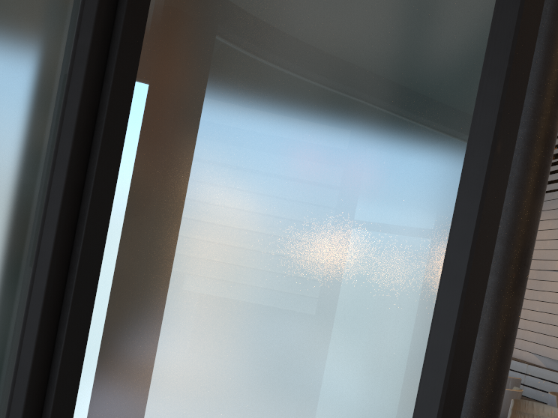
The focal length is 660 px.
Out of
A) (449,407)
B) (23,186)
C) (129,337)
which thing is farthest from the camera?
(129,337)

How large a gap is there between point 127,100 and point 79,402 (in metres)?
0.40

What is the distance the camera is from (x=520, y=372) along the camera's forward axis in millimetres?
10747

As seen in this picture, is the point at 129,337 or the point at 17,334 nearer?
the point at 17,334

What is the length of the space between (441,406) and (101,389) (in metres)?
0.47

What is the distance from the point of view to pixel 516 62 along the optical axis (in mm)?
613

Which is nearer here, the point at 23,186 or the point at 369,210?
the point at 369,210

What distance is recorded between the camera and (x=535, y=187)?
5.05 m

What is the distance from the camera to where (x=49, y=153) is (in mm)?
773

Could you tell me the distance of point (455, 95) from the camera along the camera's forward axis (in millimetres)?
664

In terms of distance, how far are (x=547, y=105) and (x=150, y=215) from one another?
15.9 feet

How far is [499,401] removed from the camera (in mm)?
4932

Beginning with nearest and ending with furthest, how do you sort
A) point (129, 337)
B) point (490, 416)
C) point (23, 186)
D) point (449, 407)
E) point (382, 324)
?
point (449, 407) → point (382, 324) → point (23, 186) → point (129, 337) → point (490, 416)

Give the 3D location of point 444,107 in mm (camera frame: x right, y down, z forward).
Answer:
(164, -100, 669)

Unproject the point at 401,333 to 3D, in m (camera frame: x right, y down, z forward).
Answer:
(0.12, 0.12, 0.65)

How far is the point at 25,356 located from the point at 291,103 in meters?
0.42

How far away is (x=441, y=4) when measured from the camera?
2.28 ft

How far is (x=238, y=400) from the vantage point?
75 cm

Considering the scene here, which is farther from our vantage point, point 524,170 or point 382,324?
point 524,170

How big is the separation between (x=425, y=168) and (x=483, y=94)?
0.09m

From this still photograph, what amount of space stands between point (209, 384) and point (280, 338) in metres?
0.11

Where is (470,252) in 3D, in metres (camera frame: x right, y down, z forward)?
(0.17, 0.04, 0.59)

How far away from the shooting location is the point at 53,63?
77 centimetres
